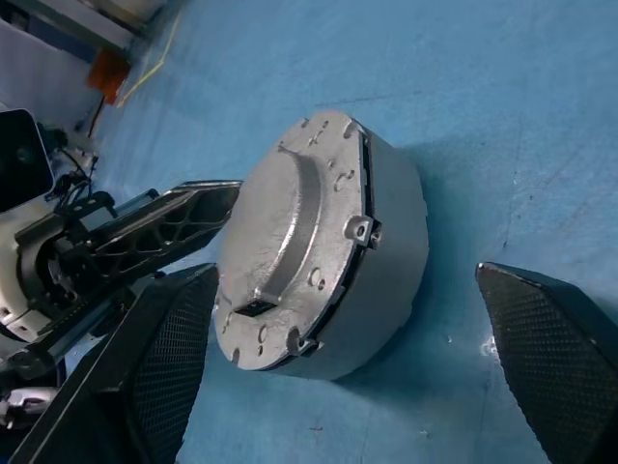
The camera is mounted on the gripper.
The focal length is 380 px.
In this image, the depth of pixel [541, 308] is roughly 76 mm.
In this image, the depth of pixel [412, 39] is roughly 187 mm.
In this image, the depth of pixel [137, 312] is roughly 73 mm.
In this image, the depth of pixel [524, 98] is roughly 131 mm.
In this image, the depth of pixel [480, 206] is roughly 130 mm.
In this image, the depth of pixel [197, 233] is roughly 156 mm.
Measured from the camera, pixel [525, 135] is 127 mm away.
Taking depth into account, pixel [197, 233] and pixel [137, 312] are 85 mm apart.
